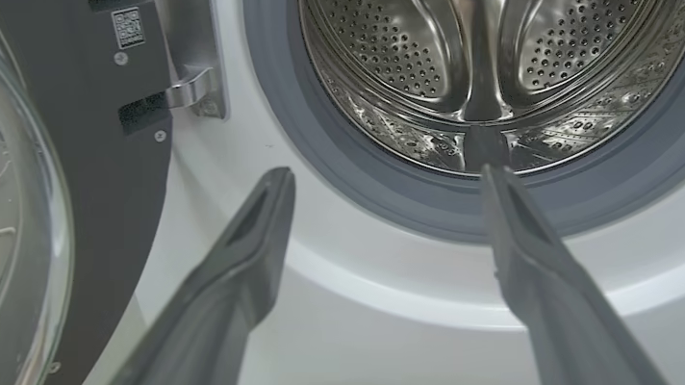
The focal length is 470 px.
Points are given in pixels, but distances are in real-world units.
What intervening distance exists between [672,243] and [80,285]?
41.4cm

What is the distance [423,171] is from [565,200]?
0.133 meters

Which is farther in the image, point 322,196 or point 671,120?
point 322,196

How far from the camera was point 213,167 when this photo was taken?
398 millimetres

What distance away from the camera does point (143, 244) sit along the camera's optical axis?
33.8cm

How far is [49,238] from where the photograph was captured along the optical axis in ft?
0.664

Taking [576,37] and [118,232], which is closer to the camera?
[118,232]

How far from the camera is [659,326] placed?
0.376m

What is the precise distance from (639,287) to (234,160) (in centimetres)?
34.8

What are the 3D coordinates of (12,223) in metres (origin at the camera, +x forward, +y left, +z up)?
(0.263, 0.168, -0.015)

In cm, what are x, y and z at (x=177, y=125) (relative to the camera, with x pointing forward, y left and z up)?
(37.4, 12.4, 5.1)

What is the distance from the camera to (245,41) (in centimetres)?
33.5

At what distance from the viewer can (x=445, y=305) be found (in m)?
0.435

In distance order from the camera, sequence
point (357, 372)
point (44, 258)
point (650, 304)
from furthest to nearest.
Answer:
point (357, 372)
point (650, 304)
point (44, 258)

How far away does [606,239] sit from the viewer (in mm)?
363

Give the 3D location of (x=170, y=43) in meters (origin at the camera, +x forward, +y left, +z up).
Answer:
(0.340, 0.120, 0.104)

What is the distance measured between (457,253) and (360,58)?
1.366 feet

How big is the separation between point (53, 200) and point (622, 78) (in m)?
0.656

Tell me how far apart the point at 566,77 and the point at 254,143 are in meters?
0.502

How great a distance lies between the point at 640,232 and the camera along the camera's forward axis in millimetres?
352

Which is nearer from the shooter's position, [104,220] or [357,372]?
[104,220]

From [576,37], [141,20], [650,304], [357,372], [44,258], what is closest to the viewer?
[44,258]

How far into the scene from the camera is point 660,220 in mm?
342
